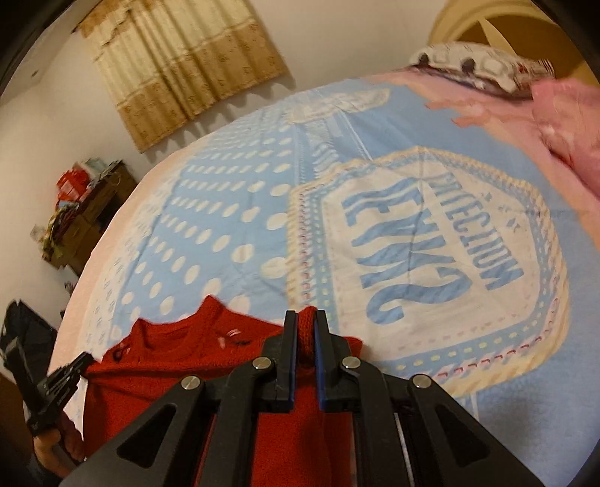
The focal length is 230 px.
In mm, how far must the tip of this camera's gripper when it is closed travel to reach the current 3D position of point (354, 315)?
70

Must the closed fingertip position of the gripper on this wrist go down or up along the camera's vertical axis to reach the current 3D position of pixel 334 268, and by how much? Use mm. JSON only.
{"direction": "up", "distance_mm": 26}

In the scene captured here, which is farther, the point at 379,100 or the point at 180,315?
the point at 379,100

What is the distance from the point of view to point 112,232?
670 millimetres

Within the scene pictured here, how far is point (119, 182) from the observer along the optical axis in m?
1.659

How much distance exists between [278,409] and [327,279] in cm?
15.7

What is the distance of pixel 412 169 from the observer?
10.56 inches

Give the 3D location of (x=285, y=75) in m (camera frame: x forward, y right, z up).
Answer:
(1.416, -0.128, 1.469)

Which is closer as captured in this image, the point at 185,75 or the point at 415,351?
the point at 415,351

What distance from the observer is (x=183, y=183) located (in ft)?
1.875

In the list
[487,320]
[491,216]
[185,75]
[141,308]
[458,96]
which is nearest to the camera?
[487,320]

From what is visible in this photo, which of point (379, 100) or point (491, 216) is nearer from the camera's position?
point (491, 216)

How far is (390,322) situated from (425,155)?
256 millimetres

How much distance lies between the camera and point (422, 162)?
0.272m

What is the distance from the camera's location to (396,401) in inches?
2.39

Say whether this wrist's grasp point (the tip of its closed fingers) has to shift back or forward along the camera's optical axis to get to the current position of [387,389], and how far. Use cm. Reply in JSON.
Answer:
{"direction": "back", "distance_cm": 6.8}

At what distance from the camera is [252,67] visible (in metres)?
1.296

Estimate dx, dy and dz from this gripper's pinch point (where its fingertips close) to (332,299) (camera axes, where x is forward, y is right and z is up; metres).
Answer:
(0.071, 0.026, -0.001)

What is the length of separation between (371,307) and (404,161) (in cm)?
22.4

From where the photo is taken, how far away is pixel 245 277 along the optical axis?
0.252 m

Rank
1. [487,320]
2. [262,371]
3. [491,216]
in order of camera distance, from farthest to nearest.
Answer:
[491,216]
[487,320]
[262,371]

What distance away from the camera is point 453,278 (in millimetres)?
166

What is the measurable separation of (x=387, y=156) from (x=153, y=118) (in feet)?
7.060

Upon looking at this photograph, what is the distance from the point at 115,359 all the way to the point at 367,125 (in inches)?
24.26

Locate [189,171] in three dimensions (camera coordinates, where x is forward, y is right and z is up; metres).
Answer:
(0.613, -0.343, 0.267)

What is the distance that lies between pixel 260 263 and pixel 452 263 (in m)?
0.200

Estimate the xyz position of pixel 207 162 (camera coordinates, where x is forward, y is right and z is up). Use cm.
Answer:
(59.9, -27.7, 28.2)
